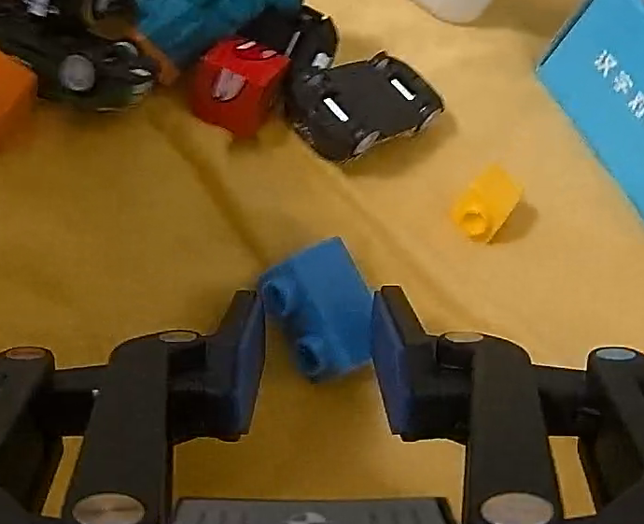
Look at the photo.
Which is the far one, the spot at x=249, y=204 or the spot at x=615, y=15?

spot at x=615, y=15

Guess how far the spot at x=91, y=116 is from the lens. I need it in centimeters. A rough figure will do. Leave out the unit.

18

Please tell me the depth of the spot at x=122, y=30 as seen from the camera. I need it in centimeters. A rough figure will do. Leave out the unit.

18

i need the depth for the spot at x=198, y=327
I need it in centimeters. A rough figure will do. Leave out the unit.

16

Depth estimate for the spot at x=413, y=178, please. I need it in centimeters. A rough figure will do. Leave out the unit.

22

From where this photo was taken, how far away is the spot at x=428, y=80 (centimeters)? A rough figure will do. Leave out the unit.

25

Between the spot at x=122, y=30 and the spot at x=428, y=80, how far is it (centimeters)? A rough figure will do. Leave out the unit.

12

